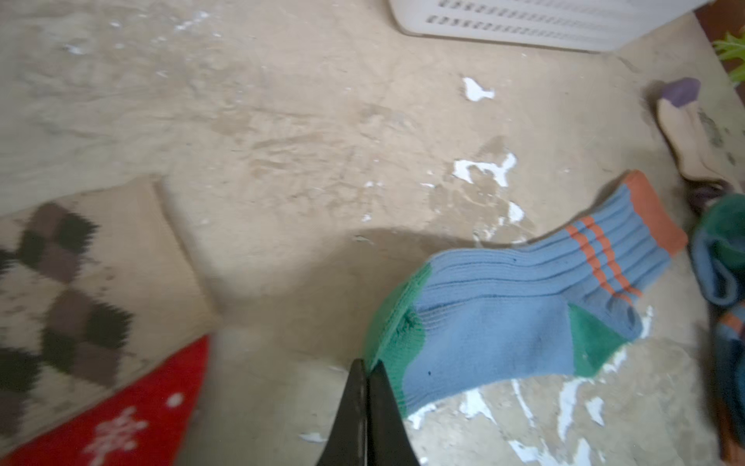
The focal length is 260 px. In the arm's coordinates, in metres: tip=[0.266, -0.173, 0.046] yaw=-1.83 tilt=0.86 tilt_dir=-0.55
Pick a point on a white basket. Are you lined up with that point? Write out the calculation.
White basket: at (586, 25)
Where the gripper would land, going straight down: (346, 364)
Offset right in the picture ≈ 0.190 m
Offset up in the picture ≈ 0.243 m
Picture right, in the arm's axes = (cos(yaw), sin(yaw)) = (cos(-1.83), sin(-1.83)) = (-0.256, -0.967)
Picture up, in the arm's axes = (-sin(yaw), cos(yaw)) = (0.967, -0.256)
Move = offset right × picture right + offset up × picture up = 0.190 × (-0.256, -0.967) + 0.243 × (0.967, -0.256) = (0.186, -0.246) m
Goal = tip + move = (0.266, -0.173) + (0.186, -0.246) = (0.452, -0.419) m
Length of the move = √(0.186² + (-0.246)²) = 0.308 m
Lined up (within 0.02 m)? 0.308 ≥ 0.02, so no
